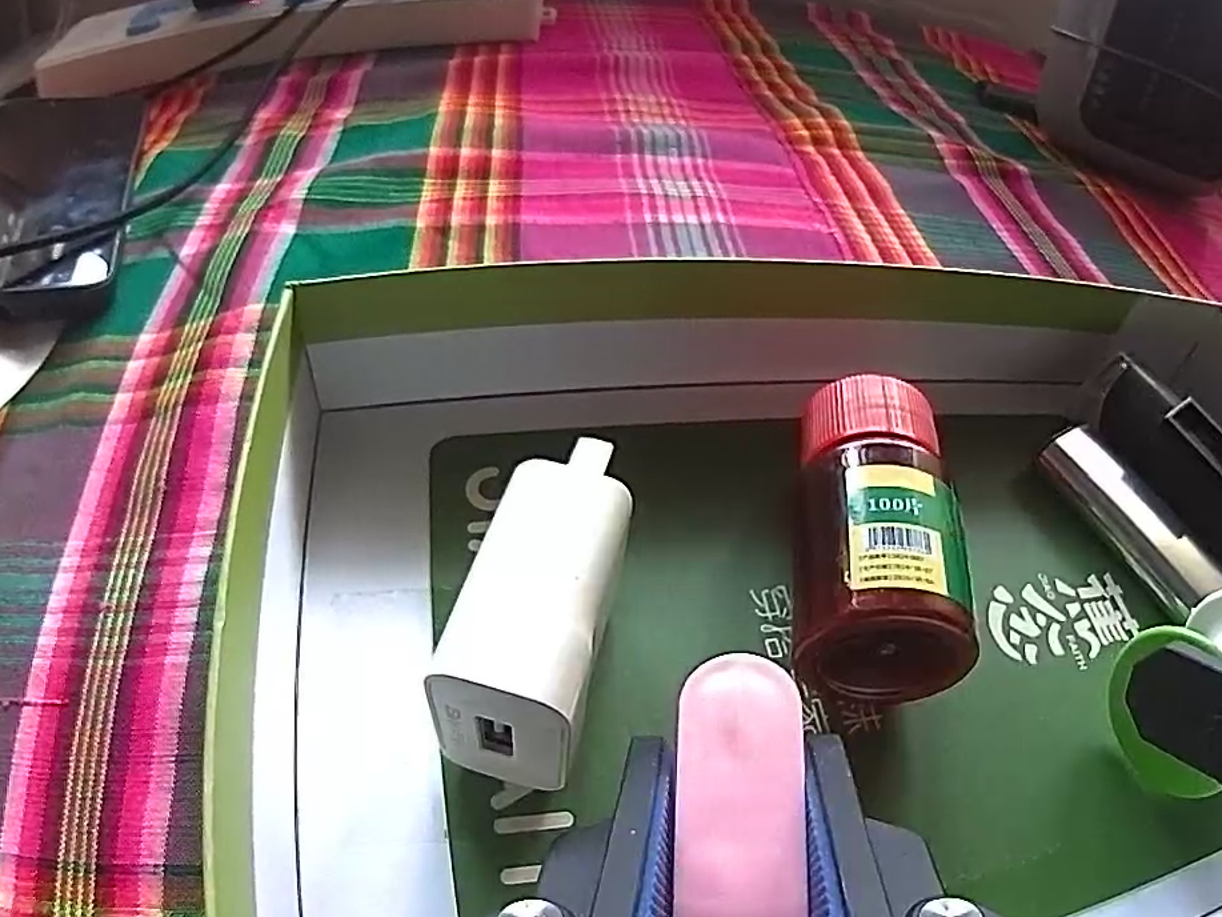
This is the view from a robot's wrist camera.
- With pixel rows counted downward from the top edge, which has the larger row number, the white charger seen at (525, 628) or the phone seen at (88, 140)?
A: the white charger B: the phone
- A
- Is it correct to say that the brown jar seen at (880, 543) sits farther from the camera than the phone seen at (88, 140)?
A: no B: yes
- A
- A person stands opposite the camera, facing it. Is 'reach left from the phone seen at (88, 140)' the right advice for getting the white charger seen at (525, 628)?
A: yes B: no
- A
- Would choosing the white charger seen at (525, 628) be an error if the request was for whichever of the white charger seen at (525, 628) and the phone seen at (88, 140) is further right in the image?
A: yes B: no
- B
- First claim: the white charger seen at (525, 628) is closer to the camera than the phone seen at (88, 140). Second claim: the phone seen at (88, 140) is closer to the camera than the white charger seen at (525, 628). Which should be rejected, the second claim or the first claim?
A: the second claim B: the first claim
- A
